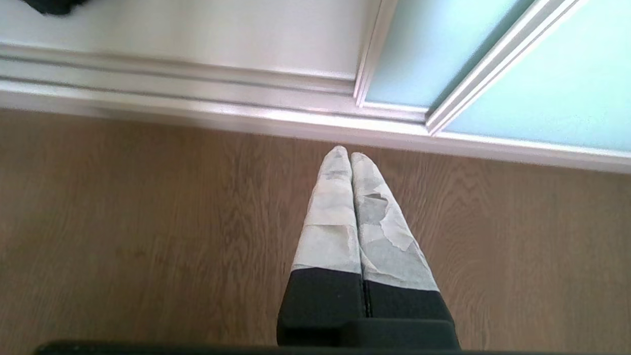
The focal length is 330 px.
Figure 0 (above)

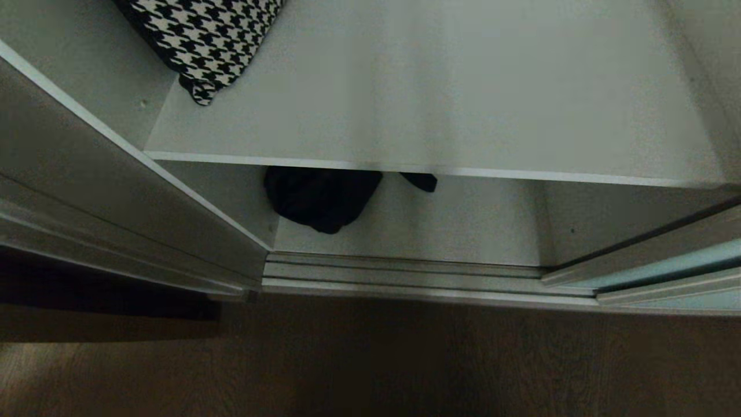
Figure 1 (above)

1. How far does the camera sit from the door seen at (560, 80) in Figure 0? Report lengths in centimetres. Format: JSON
{"answer_cm": 38.8}
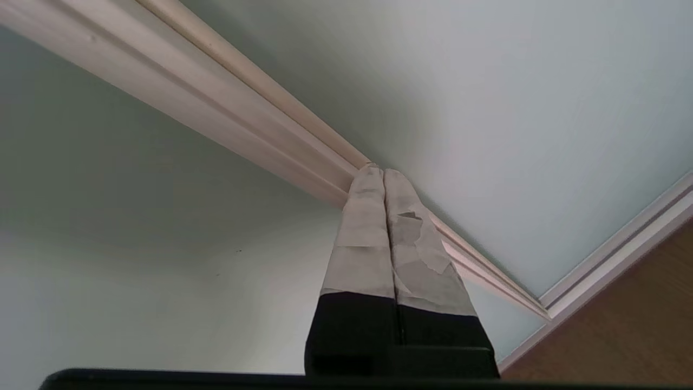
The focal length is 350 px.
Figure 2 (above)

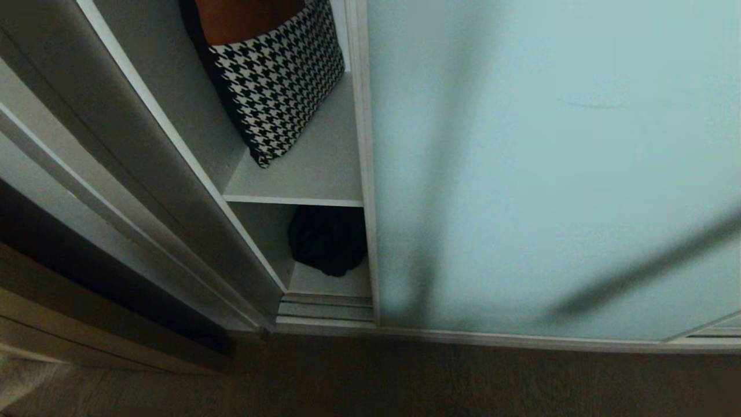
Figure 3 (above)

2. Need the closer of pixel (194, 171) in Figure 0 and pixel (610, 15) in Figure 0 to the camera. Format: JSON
{"answer": "pixel (610, 15) in Figure 0"}
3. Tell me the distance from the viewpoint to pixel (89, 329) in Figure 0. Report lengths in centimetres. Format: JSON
{"answer_cm": 60.7}
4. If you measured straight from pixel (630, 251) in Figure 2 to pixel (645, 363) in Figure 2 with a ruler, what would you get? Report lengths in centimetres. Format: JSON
{"answer_cm": 22.9}
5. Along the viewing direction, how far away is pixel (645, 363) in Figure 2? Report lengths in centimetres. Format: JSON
{"answer_cm": 70.7}
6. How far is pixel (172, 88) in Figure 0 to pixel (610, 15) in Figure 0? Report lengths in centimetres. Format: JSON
{"answer_cm": 63.1}
